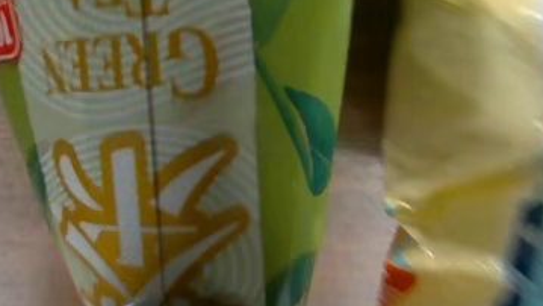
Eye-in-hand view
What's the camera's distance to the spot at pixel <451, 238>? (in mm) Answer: Somewhere near 127 mm.
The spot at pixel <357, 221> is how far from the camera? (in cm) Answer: The spot at pixel <357, 221> sits about 17.8 cm away.
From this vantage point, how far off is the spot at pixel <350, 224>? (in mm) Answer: The depth is 179 mm.
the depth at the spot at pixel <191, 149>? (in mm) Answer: The depth is 68 mm.
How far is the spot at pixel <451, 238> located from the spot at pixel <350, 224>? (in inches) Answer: About 2.2 in apart.
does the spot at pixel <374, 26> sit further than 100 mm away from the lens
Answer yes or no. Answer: Yes
